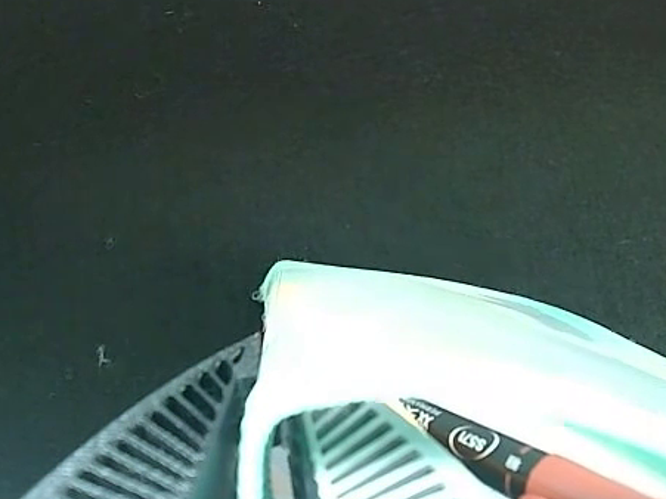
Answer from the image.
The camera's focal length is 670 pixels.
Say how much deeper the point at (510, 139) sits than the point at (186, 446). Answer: 20.8 cm
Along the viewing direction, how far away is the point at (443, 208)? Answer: 30.0 cm
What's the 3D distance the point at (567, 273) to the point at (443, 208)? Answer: 6.1 cm
